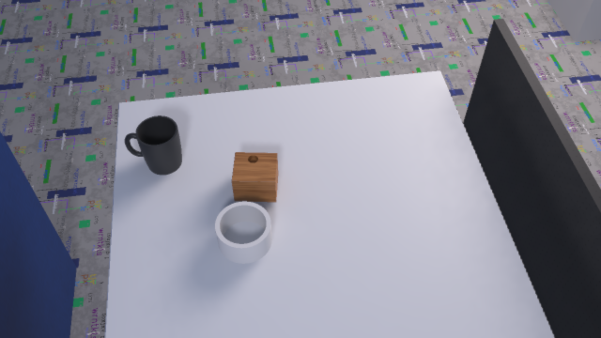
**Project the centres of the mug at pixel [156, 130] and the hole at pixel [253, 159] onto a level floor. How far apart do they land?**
~17.5 cm

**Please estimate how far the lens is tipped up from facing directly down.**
~39°

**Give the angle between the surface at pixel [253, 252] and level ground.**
~90°

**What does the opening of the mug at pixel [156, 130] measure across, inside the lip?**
~6.7 cm

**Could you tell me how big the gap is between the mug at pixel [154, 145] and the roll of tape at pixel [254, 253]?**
~15.2 cm

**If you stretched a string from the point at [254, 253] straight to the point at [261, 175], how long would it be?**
~13.9 cm

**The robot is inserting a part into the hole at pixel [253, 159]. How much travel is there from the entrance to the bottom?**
~1.3 cm

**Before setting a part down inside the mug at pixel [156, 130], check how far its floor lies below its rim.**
~8.0 cm

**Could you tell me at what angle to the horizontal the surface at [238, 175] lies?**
~0°

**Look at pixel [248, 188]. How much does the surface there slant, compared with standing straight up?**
~0°

